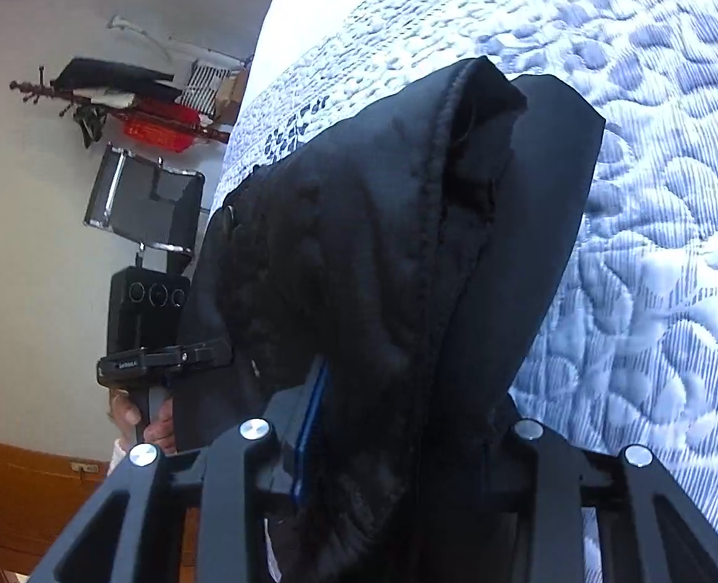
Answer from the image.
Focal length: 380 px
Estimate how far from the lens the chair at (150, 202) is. It's roughly 173.8 centimetres from the lens.
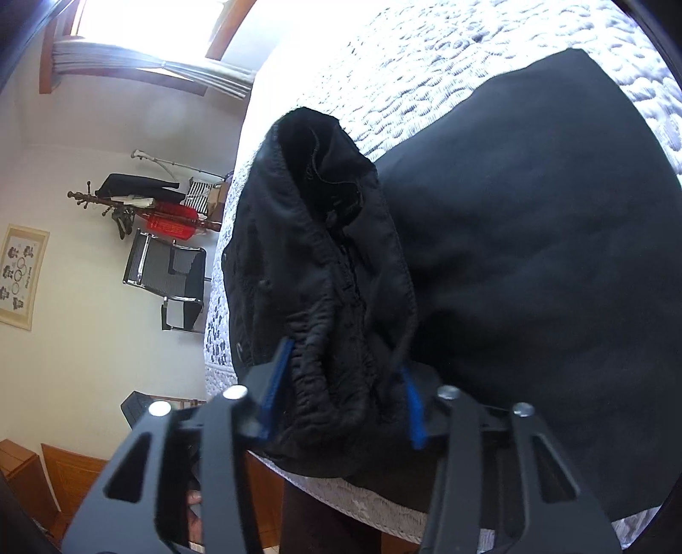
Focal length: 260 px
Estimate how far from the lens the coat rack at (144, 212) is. It's roughly 169.9 centimetres from the lens.
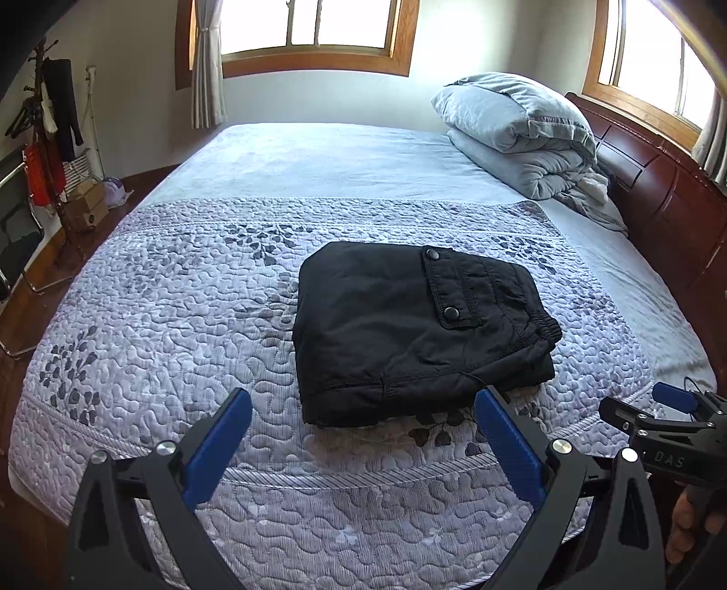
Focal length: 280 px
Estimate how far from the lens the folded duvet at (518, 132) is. It's roughly 75.3 centimetres from the lens.
